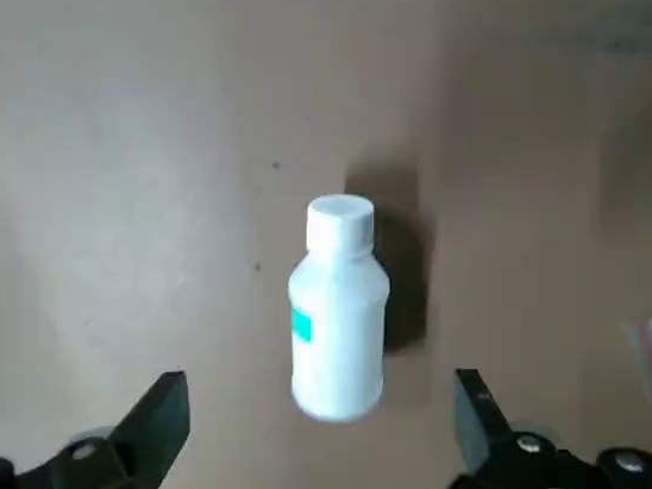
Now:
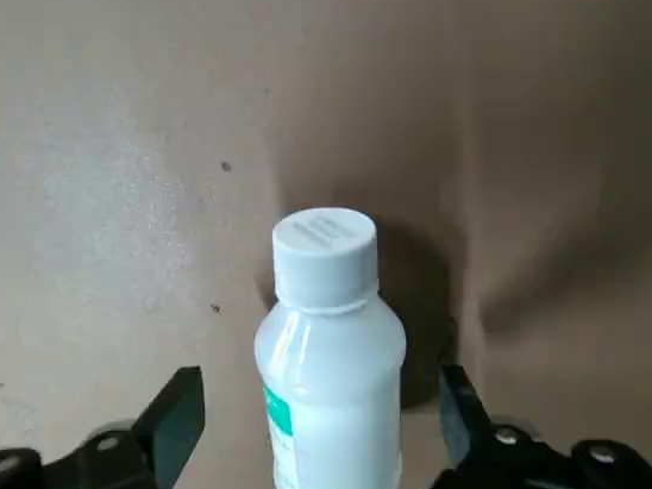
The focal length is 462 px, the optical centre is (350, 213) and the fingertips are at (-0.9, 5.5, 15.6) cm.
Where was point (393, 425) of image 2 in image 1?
[377, 349]
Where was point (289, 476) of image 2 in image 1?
[304, 376]
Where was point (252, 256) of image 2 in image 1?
[288, 229]
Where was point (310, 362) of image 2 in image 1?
[324, 291]
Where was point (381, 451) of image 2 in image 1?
[367, 361]
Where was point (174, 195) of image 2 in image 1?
[236, 182]
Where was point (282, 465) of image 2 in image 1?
[299, 369]
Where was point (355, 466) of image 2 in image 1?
[349, 369]
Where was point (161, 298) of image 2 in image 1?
[219, 256]
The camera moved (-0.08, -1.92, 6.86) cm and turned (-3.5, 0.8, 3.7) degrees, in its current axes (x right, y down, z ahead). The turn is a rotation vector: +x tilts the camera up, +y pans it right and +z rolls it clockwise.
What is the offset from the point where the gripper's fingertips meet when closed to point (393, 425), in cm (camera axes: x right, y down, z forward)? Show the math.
In image 1: (377, 349)
Lens distortion: small
Without the rotation = (377, 349) rotated by (3.5, -0.8, -3.7) degrees = (378, 317)
Disparity in y = 317 - 425 = -108 px
Pixels from centre = 317 - 213 = 104 px
Depth = (focal length × move down - pixels from centre × move ahead) / disparity = (462 × (-1.92) - 104 × 6.86) / (-108) = (-887.04 - 713.44) / (-108) = -1600.48 / (-108) = 14.8 cm
Right of the camera = (x - centre x) × depth / focal length = (393 - 350) × 14.8 / 462 = 1.4 cm
Down from the camera = (y - centre y) × depth / focal length = (425 - 213) × 14.8 / 462 = 6.8 cm
Offset = (right, down, depth) - fingertips = (1.4, 6.8, 14.8) - (-0.9, 5.5, 15.6) = (2.3, 1.3, -0.8) cm
Between the fingers? maybe
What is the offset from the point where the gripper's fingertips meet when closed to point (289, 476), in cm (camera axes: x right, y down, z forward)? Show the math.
In image 1: (304, 376)
Lens distortion: small
Without the rotation = (304, 376) rotated by (3.5, -0.8, -3.7) degrees = (308, 348)
Disparity in y = 348 - 476 = -128 px
Pixels from centre = 348 - 213 = 135 px
Depth = (focal length × move down - pixels from centre × move ahead) / disparity = (462 × (-1.92) - 135 × 6.86) / (-128) = (-887.04 - 926.1) / (-128) = -1813.14 / (-128) = 14.2 cm
Right of the camera = (x - centre x) × depth / focal length = (289 - 350) × 14.2 / 462 = -1.9 cm
Down from the camera = (y - centre y) × depth / focal length = (476 - 213) × 14.2 / 462 = 8.1 cm
Offset = (right, down, depth) - fingertips = (-1.9, 8.1, 14.2) - (-0.9, 5.5, 15.6) = (-1.0, 2.6, -1.4) cm
Between the fingers? no
